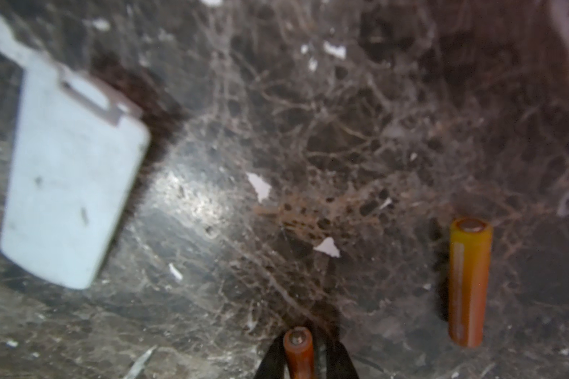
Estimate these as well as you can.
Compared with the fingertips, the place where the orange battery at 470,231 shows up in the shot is higher.
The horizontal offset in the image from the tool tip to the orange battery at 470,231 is 4.8cm right.
